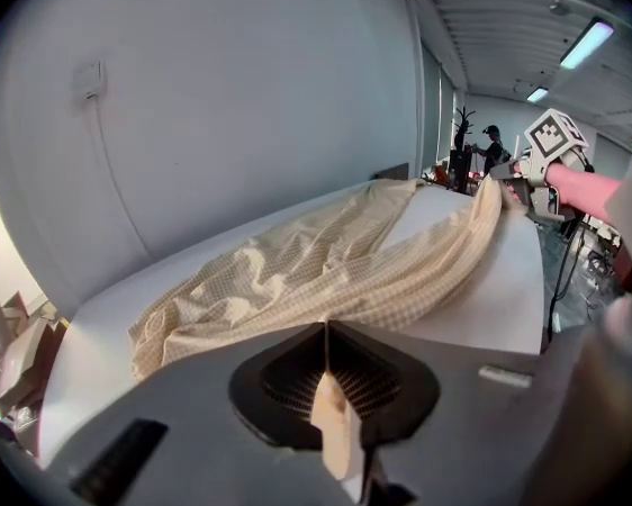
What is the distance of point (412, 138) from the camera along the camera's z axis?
3.712 feet

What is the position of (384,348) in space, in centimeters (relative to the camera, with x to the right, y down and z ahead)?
(3.2, 4.5, 7.2)

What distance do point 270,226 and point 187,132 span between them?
33.8 cm

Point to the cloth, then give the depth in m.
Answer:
(350,285), 0.202 m

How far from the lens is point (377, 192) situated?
500mm

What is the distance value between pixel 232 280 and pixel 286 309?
4.92 inches

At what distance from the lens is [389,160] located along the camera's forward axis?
996 mm

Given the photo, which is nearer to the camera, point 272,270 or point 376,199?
point 272,270

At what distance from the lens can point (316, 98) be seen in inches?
19.39

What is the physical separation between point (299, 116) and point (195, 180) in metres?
0.41

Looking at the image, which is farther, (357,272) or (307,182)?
(307,182)

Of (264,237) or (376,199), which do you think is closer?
(264,237)

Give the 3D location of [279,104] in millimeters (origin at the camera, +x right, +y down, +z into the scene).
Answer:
(-121, -477, 426)

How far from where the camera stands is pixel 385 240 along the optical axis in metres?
0.30

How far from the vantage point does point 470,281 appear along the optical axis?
0.18 metres

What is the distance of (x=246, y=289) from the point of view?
0.24 m

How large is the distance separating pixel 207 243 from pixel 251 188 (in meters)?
0.22

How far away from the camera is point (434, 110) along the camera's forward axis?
174.0 cm
